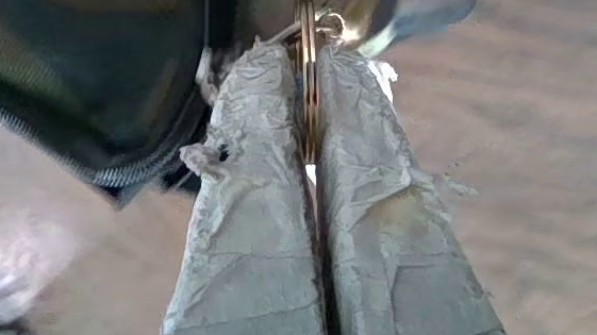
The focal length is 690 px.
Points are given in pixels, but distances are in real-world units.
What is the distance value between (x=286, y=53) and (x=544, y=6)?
17.6 centimetres

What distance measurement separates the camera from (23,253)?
603 mm

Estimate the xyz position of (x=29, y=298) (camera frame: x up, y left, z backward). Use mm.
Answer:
(-121, 250, -627)

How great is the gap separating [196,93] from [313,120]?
47 millimetres

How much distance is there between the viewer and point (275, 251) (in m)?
0.084

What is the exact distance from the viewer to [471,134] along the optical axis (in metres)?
0.293

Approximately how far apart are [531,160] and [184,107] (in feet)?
0.580

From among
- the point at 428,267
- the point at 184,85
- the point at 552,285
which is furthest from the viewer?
the point at 552,285

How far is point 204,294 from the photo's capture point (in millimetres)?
80

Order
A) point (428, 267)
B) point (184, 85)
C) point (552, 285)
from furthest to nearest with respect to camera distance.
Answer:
1. point (552, 285)
2. point (184, 85)
3. point (428, 267)

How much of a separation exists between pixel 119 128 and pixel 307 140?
0.077 m

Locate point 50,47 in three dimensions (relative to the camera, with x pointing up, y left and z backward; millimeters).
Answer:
(31, 64, -170)

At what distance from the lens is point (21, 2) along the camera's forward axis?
16.7 centimetres

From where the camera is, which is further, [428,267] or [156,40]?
[156,40]

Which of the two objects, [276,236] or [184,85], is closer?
[276,236]

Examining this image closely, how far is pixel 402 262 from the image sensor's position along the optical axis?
8.3cm

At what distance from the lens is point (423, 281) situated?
0.082 meters

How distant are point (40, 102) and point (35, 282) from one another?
46.8cm

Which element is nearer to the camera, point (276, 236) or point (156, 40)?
point (276, 236)

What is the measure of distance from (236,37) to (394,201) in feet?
0.194

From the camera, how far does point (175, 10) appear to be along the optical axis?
13.9 centimetres

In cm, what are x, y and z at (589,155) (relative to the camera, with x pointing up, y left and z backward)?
(0.5, -10.9, -26.7)

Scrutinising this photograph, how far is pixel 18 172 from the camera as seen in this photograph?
1.828 ft
